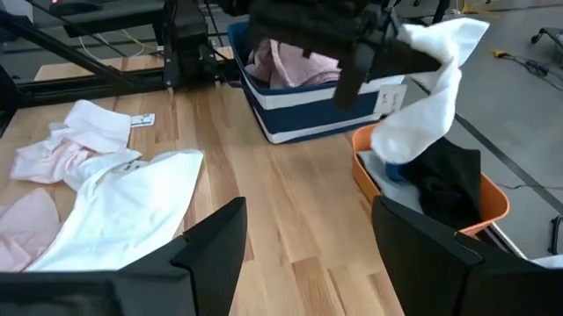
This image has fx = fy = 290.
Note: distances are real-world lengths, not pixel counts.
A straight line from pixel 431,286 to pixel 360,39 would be 26.8 centimetres long.
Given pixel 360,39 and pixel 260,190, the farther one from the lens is pixel 260,190.
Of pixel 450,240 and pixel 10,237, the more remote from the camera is pixel 10,237.
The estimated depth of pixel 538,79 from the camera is 240.8 centimetres.
